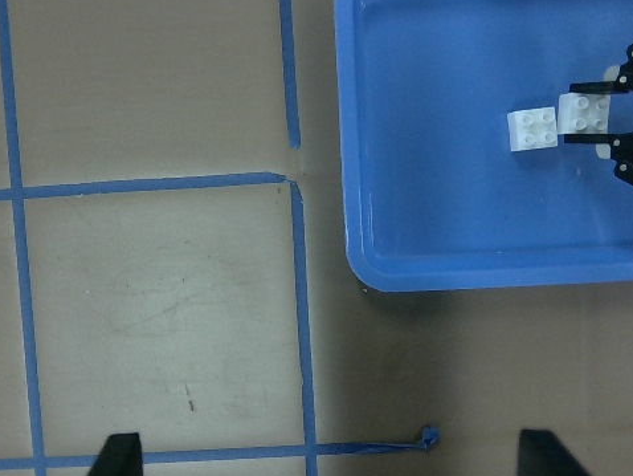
Question: Estimate the camera's range to the tray at (x=456, y=230).
Answer: 52.8 cm

Question: Find the distance between the spot at pixel (x=334, y=4) and the camera.
Answer: 51.0 cm

Question: Work out how far the tray at (x=456, y=230) is from the spot at pixel (x=154, y=45).
Answer: 30.0 cm

Question: What depth would a depth sensor at the camera report for the spot at pixel (x=94, y=92)?
Answer: 51.2 cm

Question: Give me the depth of the spot at pixel (x=374, y=273).
Answer: 49.9 cm

Question: Straight-line distance, the spot at pixel (x=334, y=4) to the spot at pixel (x=94, y=92)?
Answer: 21.6 cm

